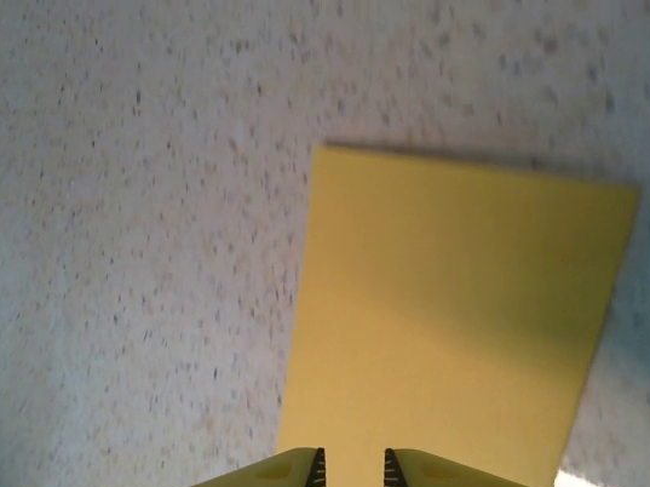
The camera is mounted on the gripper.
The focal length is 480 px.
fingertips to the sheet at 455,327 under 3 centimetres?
no
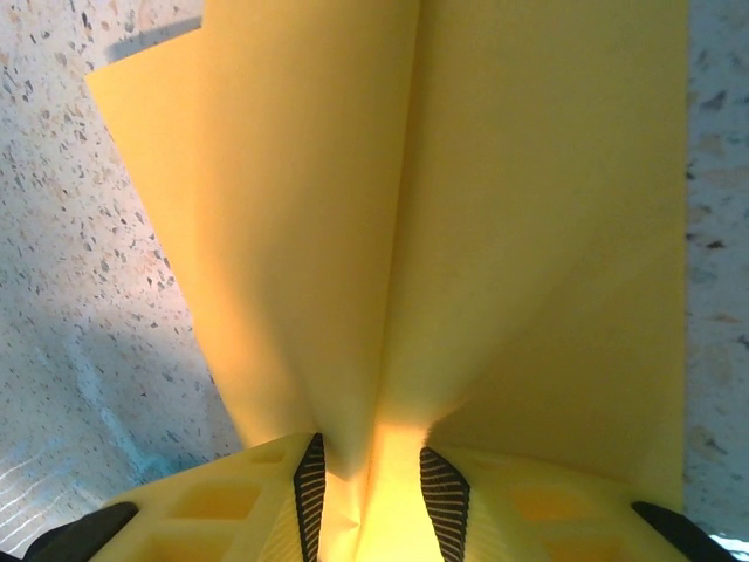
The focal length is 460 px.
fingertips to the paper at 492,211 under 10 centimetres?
yes
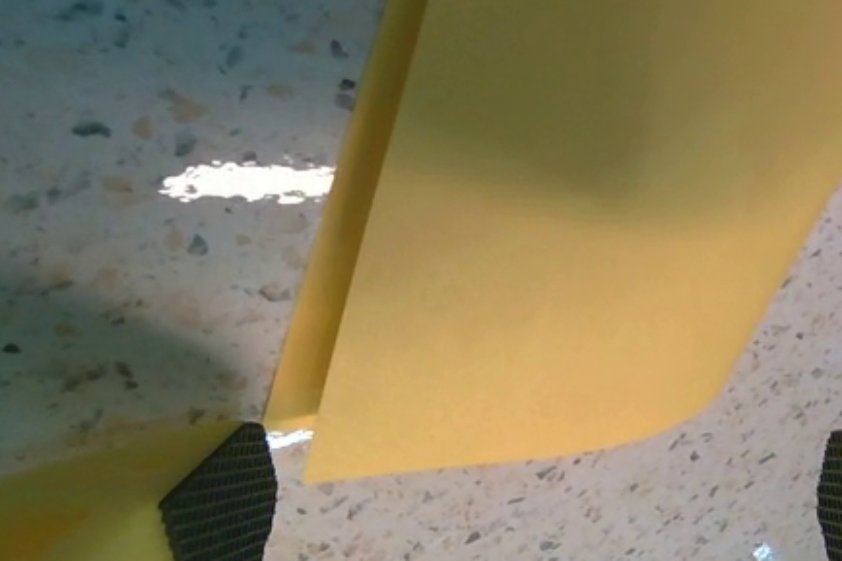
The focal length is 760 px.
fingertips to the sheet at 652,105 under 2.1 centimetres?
no
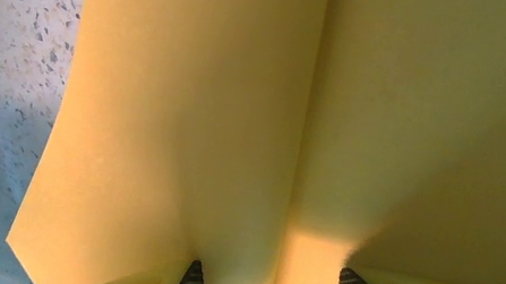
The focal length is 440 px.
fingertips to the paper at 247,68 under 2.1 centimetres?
no
